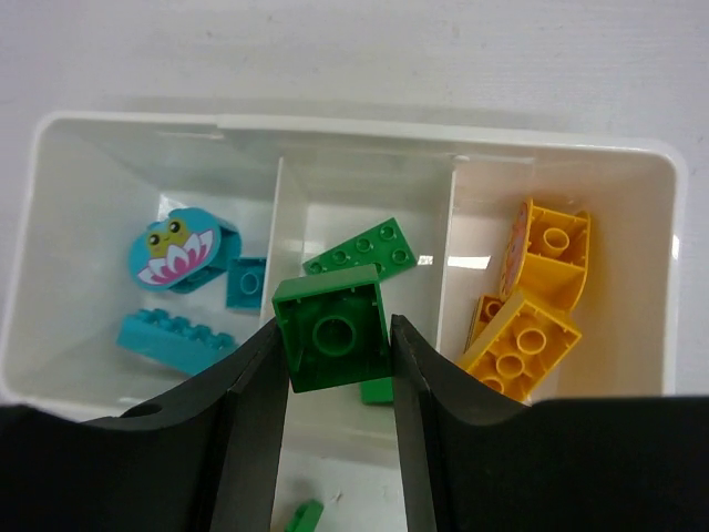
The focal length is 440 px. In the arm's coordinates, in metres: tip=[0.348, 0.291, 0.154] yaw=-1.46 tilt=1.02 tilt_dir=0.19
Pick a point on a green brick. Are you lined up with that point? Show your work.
Green brick: pixel (374, 392)
Spot straight below the gripper: (341, 325)
Gap right in the picture ≈ 0.002 m
Gap up in the picture ≈ -0.035 m
Picture right, in the arm's axes = (cos(yaw), sin(yaw)) = (cos(-1.46), sin(-1.46)) = (0.111, -0.994)
Picture up, in the arm's axes = (-sin(yaw), cos(yaw)) = (0.994, 0.111)
Move = gap right * picture right + gap up * picture up = 0.002 * (0.111, -0.994) + (-0.035) * (0.994, 0.111) = (-0.035, -0.006) m
New position = tip + move = (0.348, 0.291) + (-0.035, -0.006) = (0.313, 0.285) m
Length of the move = sqrt((-0.035)^2 + (-0.006)^2) = 0.036 m
Lined up (within 0.02 m)? 0.036 >= 0.02, so no
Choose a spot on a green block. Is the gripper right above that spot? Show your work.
Green block: pixel (328, 313)
Spot straight below the gripper: (341, 325)
Gap right in the picture ≈ -0.001 m
Gap up in the picture ≈ 0.003 m
Picture right, in the arm's axes = (cos(yaw), sin(yaw)) = (cos(-1.46), sin(-1.46)) = (0.111, -0.994)
Picture up, in the arm's axes = (-sin(yaw), cos(yaw)) = (0.994, 0.111)
Move = gap right * picture right + gap up * picture up = -0.001 * (0.111, -0.994) + 0.003 * (0.994, 0.111) = (0.003, 0.001) m
New position = tip + move = (0.348, 0.291) + (0.003, 0.001) = (0.351, 0.292) m
Length of the move = sqrt(0.003^2 + 0.001^2) = 0.003 m
Lined up (within 0.02 m)? 0.003 < 0.02, so yes
